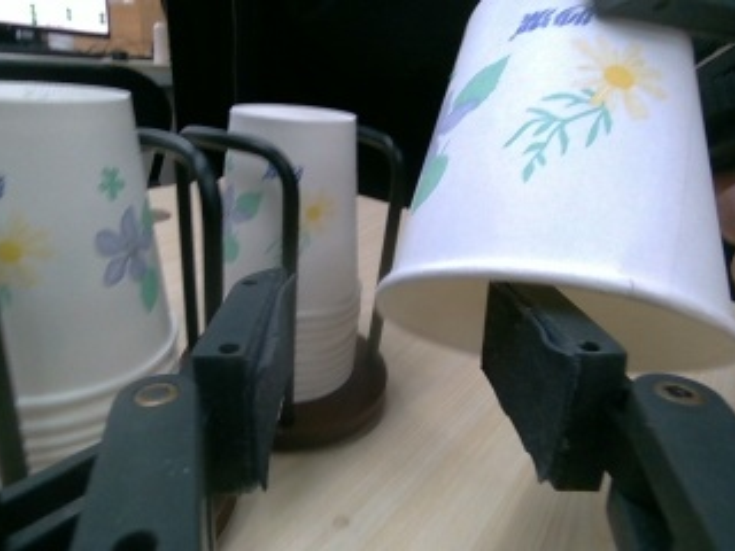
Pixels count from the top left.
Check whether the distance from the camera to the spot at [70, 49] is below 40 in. No.
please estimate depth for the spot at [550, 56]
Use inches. Around 4.1 in.
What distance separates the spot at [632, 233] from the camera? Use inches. Around 3.5 in.
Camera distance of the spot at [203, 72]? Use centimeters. Around 155.5 cm.
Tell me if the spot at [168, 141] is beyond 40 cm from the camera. No.
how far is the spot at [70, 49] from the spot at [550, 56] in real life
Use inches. Around 81.9 in.
